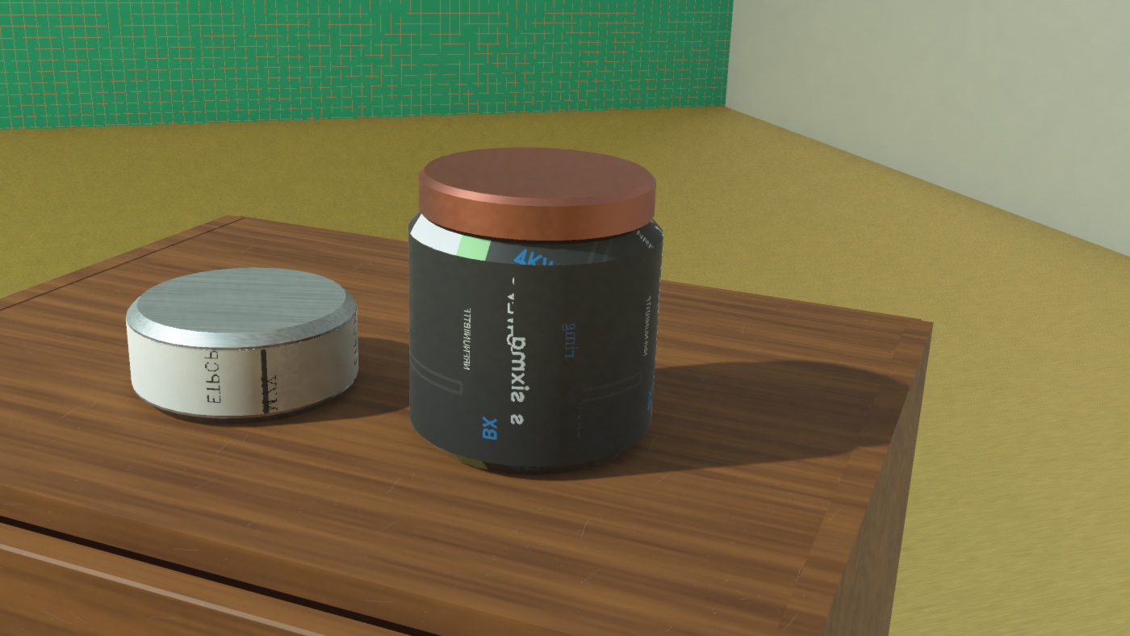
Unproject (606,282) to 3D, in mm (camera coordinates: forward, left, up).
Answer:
(392, -13, 11)

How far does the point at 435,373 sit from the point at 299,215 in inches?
85.09

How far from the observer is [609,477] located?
1.358 feet

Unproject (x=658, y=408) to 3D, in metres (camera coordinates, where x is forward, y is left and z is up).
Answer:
(0.470, -0.036, -0.035)

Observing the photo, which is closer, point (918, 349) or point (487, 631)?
point (487, 631)

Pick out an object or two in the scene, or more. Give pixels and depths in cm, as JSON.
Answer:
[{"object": "jar", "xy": [533, 307], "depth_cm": 38.8}]

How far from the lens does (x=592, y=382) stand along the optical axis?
1.317ft

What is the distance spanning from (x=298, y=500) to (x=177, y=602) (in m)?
0.049

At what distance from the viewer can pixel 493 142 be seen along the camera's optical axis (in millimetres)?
3255

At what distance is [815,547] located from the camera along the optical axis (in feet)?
1.226

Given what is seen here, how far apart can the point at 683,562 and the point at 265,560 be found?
12.3cm

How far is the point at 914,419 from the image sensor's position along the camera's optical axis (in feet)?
1.830

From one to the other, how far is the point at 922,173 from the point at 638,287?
2762mm

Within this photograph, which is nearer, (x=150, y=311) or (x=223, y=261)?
(x=150, y=311)

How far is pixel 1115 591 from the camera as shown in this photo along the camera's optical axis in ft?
4.092

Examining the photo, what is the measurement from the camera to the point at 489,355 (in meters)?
0.395

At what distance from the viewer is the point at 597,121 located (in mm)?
3592
